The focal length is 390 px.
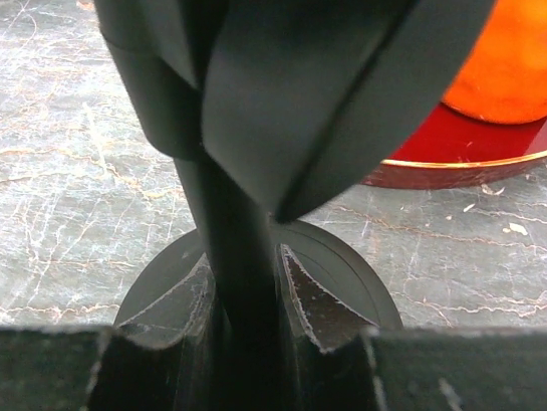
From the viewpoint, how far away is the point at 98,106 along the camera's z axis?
0.796ft

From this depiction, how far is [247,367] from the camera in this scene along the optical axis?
132 millimetres

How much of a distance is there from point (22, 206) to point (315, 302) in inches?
6.89

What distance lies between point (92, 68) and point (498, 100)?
256 millimetres

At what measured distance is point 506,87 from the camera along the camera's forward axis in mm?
207

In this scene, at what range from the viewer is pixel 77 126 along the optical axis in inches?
9.09

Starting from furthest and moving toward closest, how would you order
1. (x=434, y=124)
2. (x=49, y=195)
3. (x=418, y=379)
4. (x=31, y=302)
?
(x=434, y=124) > (x=49, y=195) > (x=31, y=302) > (x=418, y=379)

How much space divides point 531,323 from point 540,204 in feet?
0.222

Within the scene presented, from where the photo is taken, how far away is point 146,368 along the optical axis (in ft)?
0.130

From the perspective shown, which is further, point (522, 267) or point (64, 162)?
point (64, 162)

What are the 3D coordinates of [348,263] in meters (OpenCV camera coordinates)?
(0.032, 0.025, 0.168)

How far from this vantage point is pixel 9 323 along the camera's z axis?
159mm

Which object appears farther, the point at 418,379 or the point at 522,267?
the point at 522,267

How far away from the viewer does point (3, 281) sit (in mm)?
170

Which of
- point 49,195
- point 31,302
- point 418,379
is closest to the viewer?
point 418,379

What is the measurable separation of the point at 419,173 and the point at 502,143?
0.239 feet

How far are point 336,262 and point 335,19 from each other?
0.451 ft

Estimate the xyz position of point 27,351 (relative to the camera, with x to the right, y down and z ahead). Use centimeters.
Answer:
(-2.1, 1.2, 3.2)

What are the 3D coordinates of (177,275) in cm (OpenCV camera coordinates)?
(-4.1, 3.0, 16.7)

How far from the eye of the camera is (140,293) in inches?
6.39

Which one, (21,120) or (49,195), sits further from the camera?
(21,120)

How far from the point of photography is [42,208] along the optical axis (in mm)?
194

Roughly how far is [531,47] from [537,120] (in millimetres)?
57
